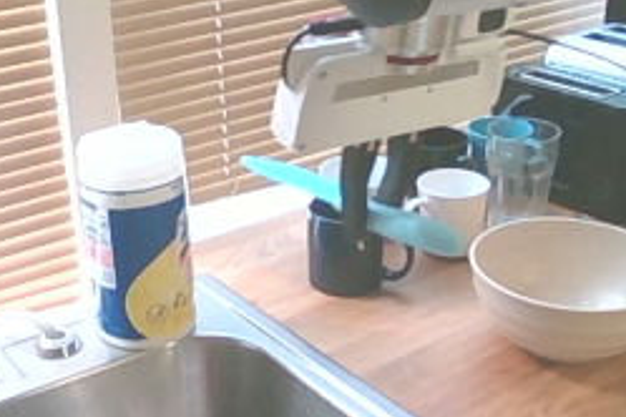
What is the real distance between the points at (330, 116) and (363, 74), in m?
0.040
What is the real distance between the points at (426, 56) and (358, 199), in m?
0.145
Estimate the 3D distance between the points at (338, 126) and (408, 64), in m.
0.074
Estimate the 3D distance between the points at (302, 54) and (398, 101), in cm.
9.6
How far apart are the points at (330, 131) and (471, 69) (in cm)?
13.4
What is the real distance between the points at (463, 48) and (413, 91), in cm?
5.0
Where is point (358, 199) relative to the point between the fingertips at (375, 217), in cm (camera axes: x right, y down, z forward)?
-1.7, -1.5, -1.2
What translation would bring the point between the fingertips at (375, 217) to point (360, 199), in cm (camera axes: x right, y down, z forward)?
-1.6, -1.5, -1.6
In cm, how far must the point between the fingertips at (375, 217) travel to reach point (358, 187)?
3.7
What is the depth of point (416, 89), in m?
0.777
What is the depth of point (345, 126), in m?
0.762
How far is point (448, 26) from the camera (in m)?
0.727
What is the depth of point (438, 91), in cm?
78.9
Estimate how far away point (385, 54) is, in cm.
74.6
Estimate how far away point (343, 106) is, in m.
0.751
